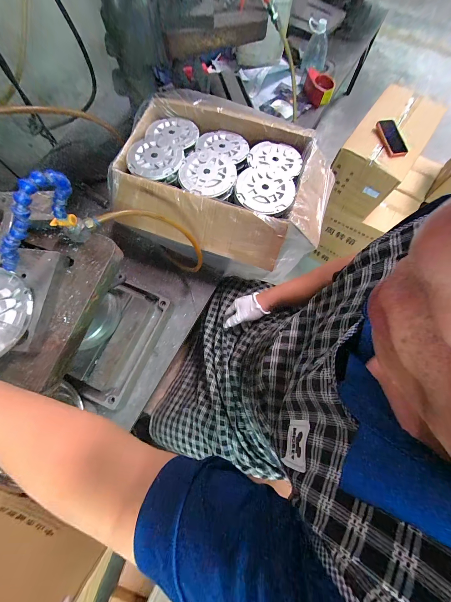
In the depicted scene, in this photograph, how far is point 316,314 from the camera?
33.0 cm

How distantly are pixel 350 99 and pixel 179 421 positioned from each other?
6.810 feet

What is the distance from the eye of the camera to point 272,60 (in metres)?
0.904

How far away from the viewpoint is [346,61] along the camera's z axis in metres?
1.210

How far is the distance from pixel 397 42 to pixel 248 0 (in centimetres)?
163.5

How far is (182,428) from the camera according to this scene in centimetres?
59.5

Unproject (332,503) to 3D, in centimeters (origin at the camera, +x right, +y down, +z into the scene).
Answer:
(7.5, 14.1, 16.5)

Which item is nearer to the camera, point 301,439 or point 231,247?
point 301,439

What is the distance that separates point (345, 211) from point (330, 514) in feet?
3.636

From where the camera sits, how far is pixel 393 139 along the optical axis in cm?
84.7

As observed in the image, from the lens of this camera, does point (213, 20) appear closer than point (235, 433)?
No

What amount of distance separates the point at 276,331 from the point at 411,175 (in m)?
1.158

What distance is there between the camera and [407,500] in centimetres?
14.0

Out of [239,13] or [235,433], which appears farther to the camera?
[239,13]

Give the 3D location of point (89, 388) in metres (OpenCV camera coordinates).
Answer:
(-0.327, 0.210, 0.573)

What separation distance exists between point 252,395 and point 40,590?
18.41 inches

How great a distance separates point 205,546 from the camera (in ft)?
0.623

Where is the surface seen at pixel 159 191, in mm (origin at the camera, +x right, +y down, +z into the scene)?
(-153, -255, 554)

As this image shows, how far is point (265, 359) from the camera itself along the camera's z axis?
0.363 meters

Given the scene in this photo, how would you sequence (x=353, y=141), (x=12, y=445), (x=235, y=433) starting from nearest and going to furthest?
1. (x=12, y=445)
2. (x=235, y=433)
3. (x=353, y=141)

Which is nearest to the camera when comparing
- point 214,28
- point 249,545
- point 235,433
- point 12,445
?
point 249,545

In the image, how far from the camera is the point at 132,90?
72.7 cm

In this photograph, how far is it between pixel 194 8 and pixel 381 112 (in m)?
0.723
